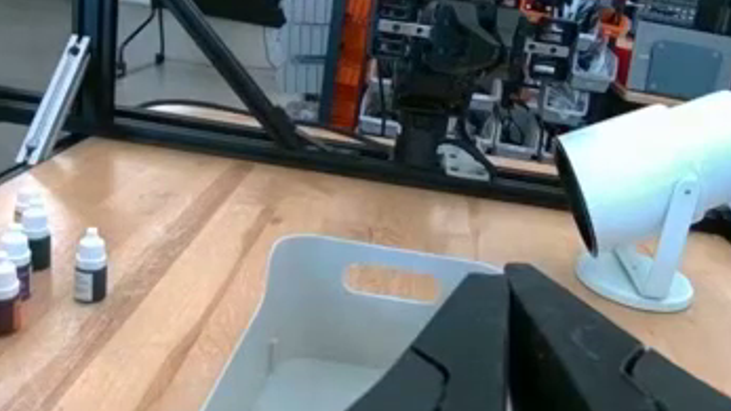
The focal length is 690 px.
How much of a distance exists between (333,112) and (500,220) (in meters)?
2.008

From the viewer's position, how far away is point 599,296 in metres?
0.563

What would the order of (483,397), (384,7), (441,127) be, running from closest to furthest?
1. (483,397)
2. (384,7)
3. (441,127)

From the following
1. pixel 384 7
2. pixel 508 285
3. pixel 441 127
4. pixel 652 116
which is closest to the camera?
pixel 508 285

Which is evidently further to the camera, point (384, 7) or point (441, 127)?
point (441, 127)

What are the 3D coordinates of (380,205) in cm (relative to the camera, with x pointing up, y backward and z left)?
(0.1, -69.3, -1.7)

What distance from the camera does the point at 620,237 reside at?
53.2 cm

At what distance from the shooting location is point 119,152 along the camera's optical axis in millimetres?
737

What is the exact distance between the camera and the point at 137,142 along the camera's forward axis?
0.772m

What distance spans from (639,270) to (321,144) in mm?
375

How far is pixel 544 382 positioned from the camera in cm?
7.8

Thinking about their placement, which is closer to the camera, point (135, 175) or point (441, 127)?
point (135, 175)

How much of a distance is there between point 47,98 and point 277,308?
0.437 m

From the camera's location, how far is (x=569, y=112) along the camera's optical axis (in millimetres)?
2215

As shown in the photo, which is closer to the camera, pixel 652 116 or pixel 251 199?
pixel 652 116

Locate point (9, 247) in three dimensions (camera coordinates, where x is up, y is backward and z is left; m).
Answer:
(-0.025, -0.439, 0.214)

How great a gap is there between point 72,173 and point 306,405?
395mm

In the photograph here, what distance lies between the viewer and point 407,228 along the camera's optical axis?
0.643m

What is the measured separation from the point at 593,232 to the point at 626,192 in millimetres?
41

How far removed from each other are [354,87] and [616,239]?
2.135 metres

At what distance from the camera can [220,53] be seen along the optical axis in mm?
732

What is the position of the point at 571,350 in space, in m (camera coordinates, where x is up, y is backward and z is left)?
(-0.016, -0.073, -0.023)

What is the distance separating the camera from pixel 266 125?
0.756 meters
